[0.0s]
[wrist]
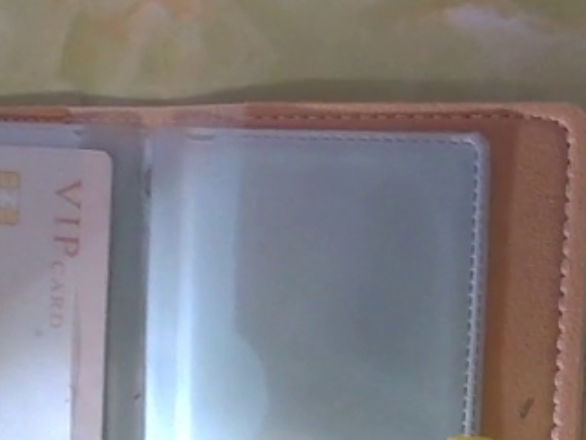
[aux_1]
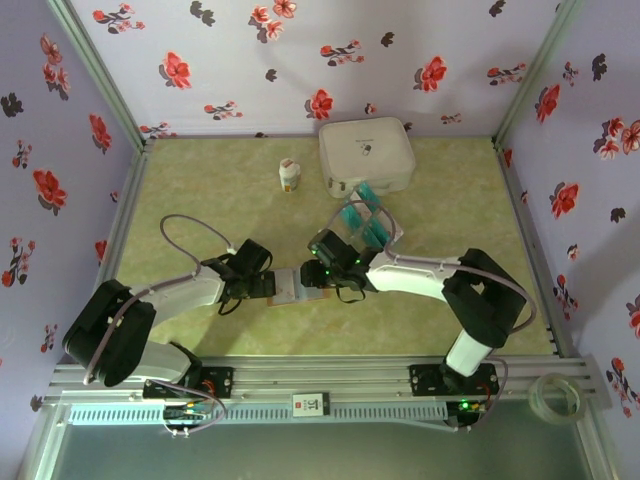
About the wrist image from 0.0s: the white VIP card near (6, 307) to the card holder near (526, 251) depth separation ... 3.4 centimeters
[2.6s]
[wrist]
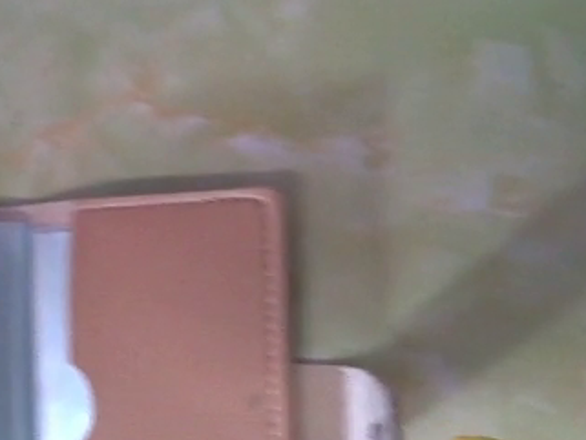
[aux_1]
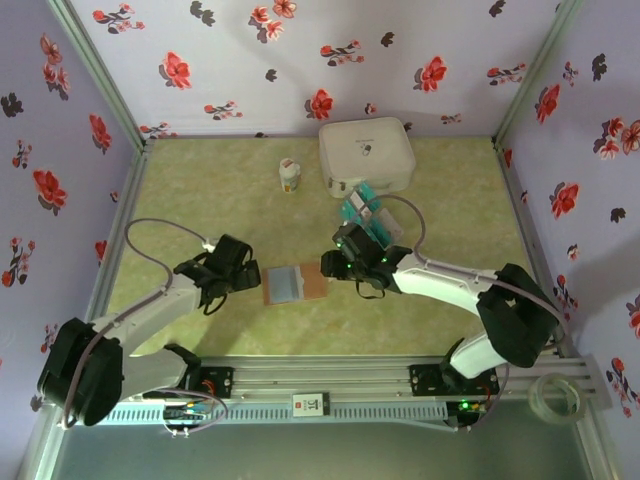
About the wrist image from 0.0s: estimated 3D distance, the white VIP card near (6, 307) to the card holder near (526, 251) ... 10.8 centimeters
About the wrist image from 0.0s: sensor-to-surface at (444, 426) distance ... 12.4 centimeters
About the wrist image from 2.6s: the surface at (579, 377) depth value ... 14.5 centimeters
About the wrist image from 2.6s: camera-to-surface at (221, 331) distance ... 17.4 centimeters
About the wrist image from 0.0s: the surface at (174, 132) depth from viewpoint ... 14.0 centimeters
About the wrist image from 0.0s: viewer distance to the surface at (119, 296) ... 14.3 centimeters
